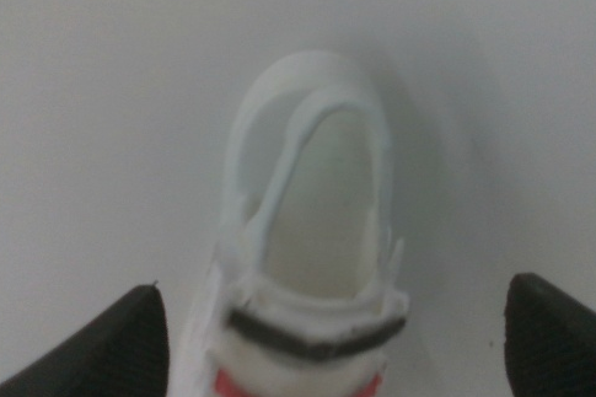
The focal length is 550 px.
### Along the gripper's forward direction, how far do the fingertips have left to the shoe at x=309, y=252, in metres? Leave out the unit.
0.051

